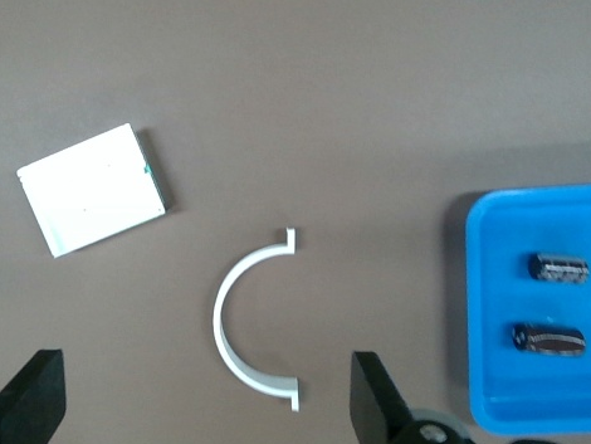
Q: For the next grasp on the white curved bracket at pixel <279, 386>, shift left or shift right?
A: Right
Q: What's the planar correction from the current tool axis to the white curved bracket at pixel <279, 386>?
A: Right: 5.6 centimetres, down: 18.1 centimetres
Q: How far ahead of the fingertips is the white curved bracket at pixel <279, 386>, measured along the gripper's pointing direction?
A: Roughly 35.5 centimetres
